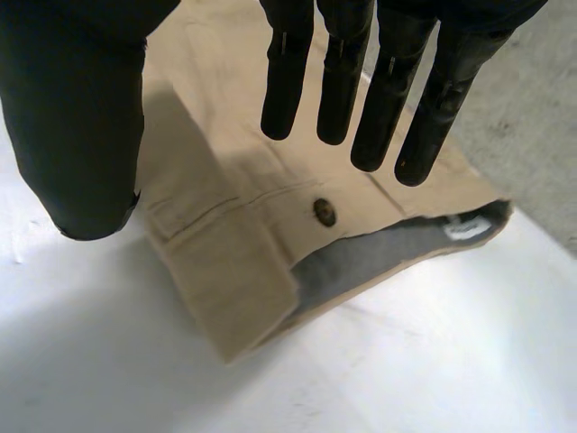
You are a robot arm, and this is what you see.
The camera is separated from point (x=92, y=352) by 11.5 cm.
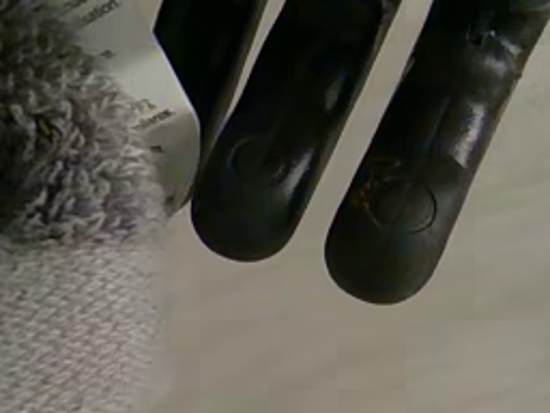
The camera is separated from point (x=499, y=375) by 59.4 cm.
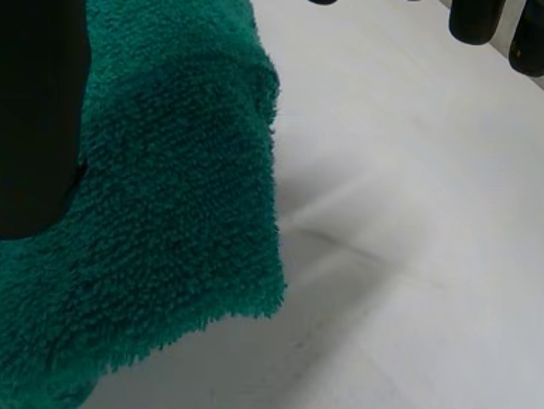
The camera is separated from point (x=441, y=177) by 33.6 cm.
